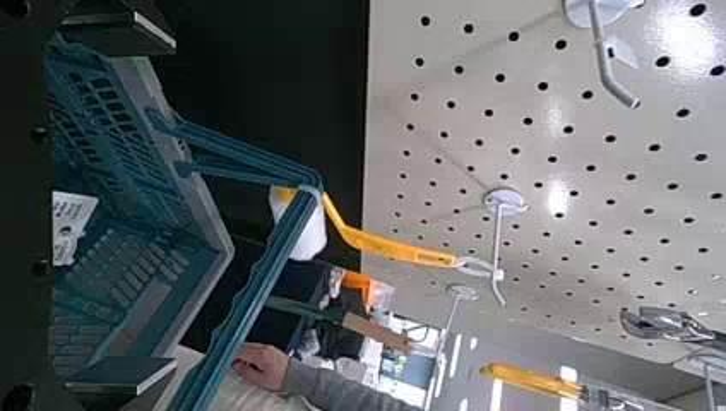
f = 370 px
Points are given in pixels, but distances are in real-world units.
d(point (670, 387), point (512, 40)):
292 cm.
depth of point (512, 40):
24 cm.
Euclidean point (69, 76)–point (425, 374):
406 cm.
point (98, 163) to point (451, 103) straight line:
30 cm.
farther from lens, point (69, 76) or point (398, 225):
Point (398, 225).
